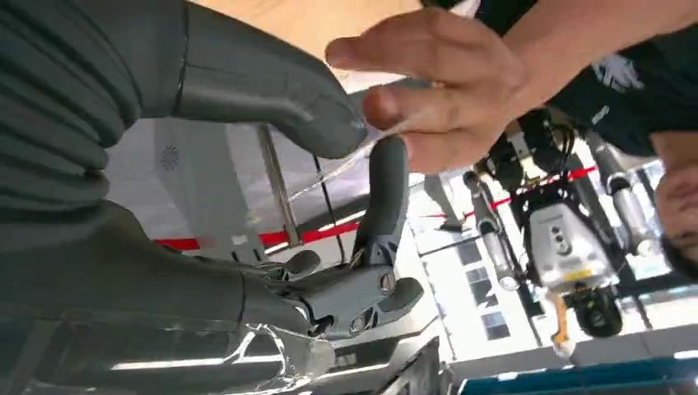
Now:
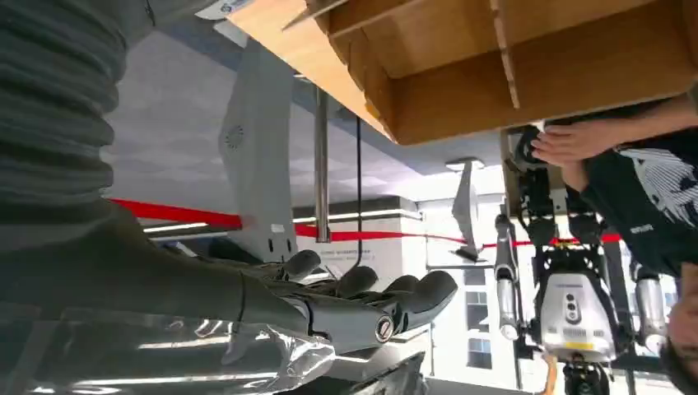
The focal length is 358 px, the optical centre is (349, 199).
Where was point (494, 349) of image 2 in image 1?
[507, 317]
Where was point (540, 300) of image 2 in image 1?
[528, 243]
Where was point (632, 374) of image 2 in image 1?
[640, 302]
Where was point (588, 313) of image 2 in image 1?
[577, 239]
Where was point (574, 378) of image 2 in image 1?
[582, 310]
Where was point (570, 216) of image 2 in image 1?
[533, 153]
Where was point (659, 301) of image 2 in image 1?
[638, 208]
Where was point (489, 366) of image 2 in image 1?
[507, 334]
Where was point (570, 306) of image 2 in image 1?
[558, 238]
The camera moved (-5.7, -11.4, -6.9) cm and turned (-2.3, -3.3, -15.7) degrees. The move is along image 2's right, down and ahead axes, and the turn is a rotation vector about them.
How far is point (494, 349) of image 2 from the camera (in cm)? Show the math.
In image 1: (507, 317)
Lens distortion: small
With the camera's turn undone = (507, 317) rotated by (2.3, 3.3, 15.7) degrees = (493, 345)
Shift in y = 345 − 349 = -4 px, too small to triangulate
Depth ≈ 545.7 cm
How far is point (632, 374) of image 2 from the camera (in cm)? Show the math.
In image 1: (640, 302)
Lens distortion: small
With the camera's turn undone = (640, 302) rotated by (2.3, 3.3, 15.7) degrees = (632, 371)
Shift in y = 371 − 374 = -3 px, too small to triangulate
Depth ≈ 444.5 cm
